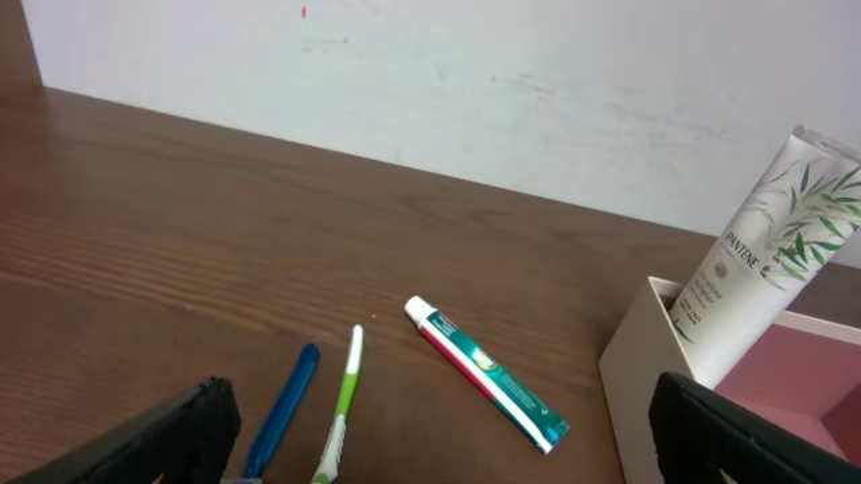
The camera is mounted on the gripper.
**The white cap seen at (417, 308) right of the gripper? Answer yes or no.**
No

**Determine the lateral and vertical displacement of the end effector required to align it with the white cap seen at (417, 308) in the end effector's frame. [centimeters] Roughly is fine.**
left: 1, then down: 12

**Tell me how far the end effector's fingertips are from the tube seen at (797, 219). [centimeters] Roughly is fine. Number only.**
24

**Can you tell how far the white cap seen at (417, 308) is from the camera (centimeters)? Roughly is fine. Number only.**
34

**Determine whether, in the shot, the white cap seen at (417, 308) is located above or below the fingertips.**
Above

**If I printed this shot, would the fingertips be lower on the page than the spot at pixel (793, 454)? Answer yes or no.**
No

